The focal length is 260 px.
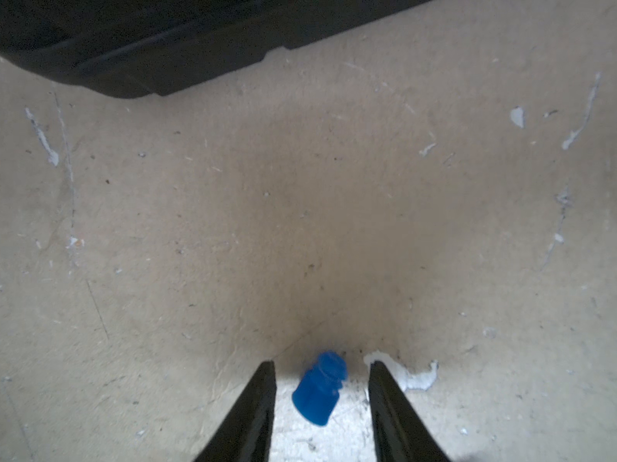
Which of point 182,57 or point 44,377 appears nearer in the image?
point 182,57

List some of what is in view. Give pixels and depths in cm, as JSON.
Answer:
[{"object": "black case", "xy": [152, 48], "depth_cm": 7.7}, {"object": "loose blue stopper", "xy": [314, 395], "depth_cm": 9.6}]

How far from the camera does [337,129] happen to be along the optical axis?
10.5 centimetres

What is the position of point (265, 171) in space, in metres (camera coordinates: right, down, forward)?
(-0.017, -0.023, 0.108)

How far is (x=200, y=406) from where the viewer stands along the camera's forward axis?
113mm

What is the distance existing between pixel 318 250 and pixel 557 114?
10.7 centimetres

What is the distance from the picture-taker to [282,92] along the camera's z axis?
106mm

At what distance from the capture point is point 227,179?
10.9 centimetres

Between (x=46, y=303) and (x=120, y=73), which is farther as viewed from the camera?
(x=46, y=303)

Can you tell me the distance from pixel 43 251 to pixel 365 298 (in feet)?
0.454

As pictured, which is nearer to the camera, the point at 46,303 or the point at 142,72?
the point at 142,72

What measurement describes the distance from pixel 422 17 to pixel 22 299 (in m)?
0.201

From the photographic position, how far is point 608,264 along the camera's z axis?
98 mm

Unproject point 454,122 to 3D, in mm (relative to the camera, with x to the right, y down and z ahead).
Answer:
(59, -41, 101)

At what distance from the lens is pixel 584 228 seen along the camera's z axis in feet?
0.321

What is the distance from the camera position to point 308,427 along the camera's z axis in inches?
4.31

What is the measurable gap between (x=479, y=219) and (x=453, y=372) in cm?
5.9

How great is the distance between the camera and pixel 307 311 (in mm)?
108
